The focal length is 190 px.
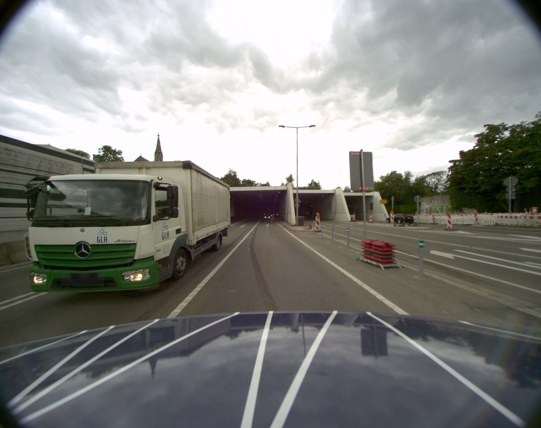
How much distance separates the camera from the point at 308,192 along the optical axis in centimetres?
3645

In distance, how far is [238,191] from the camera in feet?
106

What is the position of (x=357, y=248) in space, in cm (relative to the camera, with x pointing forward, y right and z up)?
(888, 404, -150)

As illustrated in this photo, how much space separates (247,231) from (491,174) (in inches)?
1098

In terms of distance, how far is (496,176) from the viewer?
21421 mm

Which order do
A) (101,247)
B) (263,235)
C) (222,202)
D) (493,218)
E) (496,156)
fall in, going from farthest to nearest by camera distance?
(496,156) → (493,218) → (263,235) → (222,202) → (101,247)

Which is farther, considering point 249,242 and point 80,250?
point 249,242

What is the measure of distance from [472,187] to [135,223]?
3493 centimetres

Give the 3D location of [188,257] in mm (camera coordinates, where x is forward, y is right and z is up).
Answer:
(5416, -2360, -1187)

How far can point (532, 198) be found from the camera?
867 inches

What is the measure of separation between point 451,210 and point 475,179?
7.82 metres

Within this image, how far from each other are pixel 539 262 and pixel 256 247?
9.72 meters

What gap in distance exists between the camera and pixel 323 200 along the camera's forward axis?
45.2 metres

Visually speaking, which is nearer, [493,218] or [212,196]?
[212,196]

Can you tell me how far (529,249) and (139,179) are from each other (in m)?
14.4

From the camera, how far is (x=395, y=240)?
1096cm

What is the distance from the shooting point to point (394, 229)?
17.1 metres

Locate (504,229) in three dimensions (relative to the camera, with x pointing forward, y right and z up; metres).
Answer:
(16.85, 20.66, -1.20)

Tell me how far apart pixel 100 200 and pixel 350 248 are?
29.2ft

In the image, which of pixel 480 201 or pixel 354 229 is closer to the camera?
pixel 354 229

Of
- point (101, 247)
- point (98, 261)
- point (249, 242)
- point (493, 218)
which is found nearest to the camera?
point (101, 247)

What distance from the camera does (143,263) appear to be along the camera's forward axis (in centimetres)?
349

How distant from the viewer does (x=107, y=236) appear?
346cm
